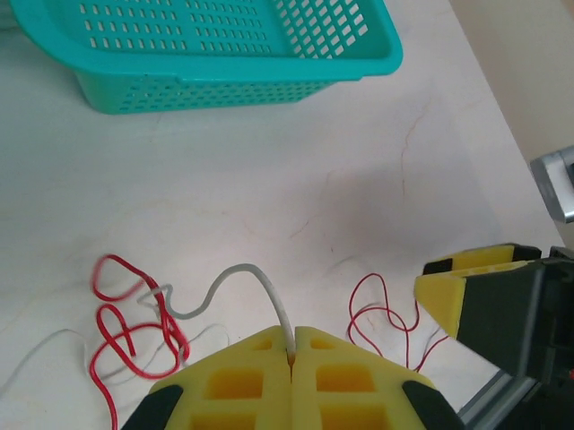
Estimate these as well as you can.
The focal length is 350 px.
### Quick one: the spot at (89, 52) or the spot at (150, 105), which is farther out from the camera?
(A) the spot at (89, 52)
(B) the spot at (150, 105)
(B) the spot at (150, 105)

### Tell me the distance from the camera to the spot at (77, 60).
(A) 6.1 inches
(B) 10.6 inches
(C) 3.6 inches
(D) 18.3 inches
(A) 6.1 inches

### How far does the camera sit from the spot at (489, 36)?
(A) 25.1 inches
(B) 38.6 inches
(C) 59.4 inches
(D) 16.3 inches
(A) 25.1 inches

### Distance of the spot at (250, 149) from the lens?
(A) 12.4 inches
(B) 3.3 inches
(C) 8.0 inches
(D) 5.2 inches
(A) 12.4 inches

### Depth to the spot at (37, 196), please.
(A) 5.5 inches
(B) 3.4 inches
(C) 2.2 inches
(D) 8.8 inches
(D) 8.8 inches

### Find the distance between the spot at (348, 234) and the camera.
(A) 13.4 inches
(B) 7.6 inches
(A) 13.4 inches

